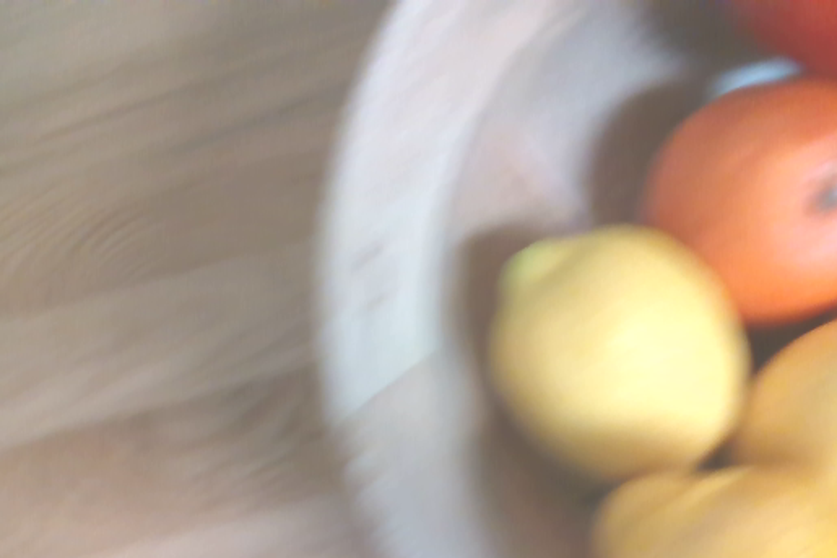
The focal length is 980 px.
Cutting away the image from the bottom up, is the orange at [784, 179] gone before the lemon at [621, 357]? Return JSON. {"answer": "no"}
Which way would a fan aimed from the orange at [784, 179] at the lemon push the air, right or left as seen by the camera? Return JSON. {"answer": "left"}
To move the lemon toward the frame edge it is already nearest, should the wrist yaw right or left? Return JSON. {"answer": "left"}
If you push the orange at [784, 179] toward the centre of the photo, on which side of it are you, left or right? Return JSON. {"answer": "right"}
